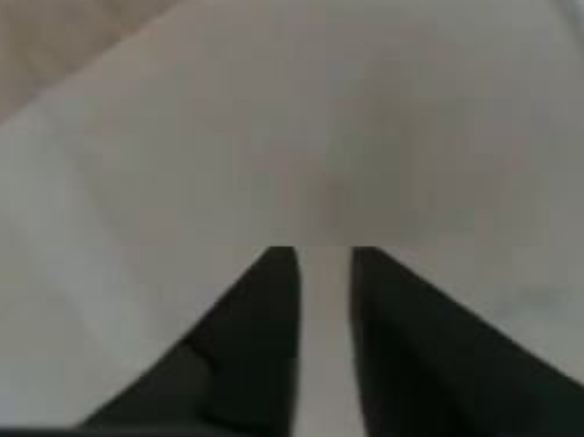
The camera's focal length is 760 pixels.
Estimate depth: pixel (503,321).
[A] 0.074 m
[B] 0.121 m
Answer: [B]
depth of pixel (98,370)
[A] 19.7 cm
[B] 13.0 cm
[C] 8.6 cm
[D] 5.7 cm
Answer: [B]
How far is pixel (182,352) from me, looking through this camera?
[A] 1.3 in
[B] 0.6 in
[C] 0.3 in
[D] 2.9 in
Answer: [D]
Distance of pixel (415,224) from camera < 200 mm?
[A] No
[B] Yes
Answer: [B]
